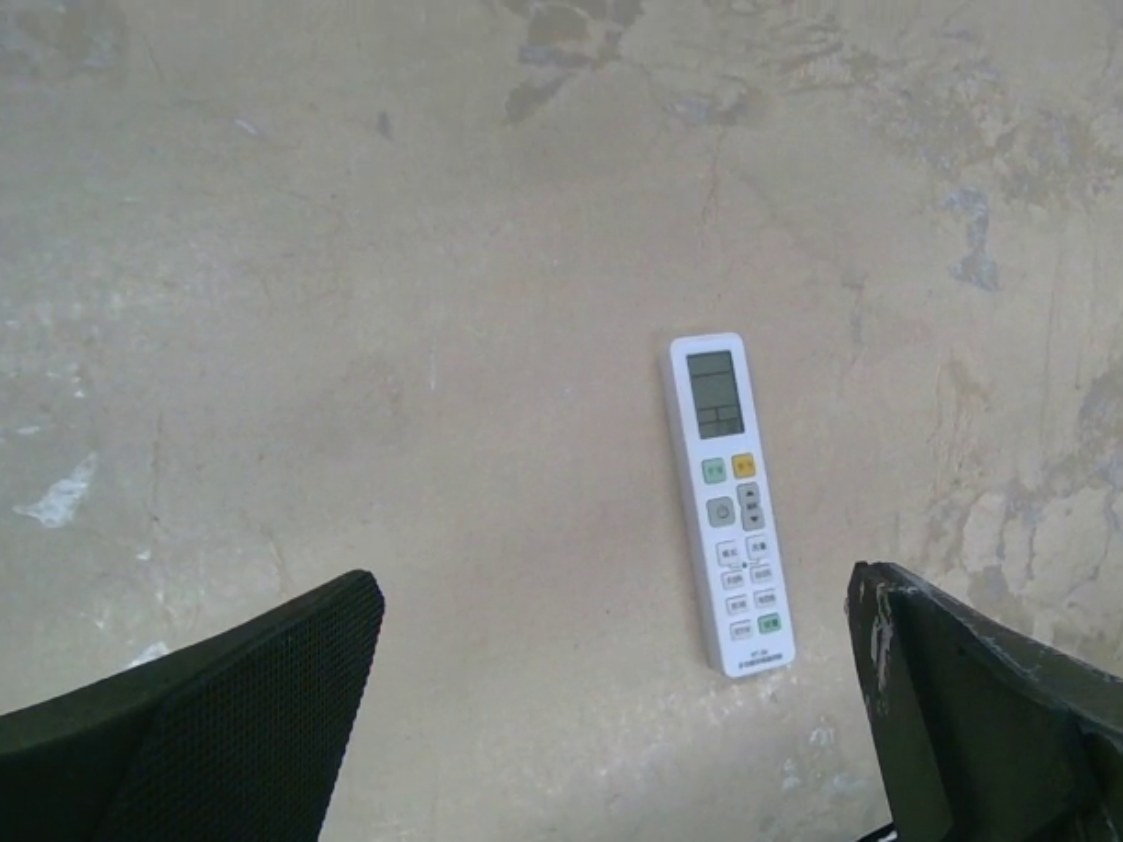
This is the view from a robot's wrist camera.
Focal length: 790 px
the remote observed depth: 34 cm
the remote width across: 4 cm
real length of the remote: 15 cm
